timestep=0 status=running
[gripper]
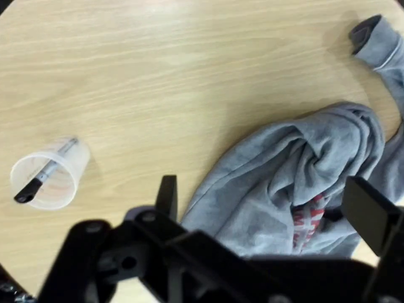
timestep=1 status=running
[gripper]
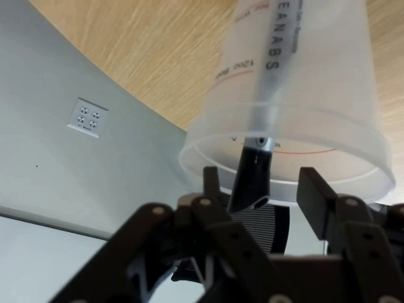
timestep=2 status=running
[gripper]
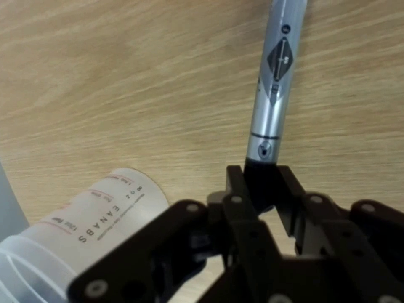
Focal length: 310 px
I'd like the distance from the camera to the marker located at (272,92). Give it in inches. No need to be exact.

6 in.

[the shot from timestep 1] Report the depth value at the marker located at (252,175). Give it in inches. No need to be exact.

7 in.

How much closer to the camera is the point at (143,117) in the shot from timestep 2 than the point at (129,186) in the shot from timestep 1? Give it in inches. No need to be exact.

39 in.

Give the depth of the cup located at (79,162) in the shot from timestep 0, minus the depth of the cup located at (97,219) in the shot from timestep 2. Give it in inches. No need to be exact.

11 in.

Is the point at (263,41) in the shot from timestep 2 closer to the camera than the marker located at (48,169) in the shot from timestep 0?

Yes.

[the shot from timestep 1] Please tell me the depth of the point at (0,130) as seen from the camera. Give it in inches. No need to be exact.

40 in.

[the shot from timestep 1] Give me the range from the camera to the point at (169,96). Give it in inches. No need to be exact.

12 in.

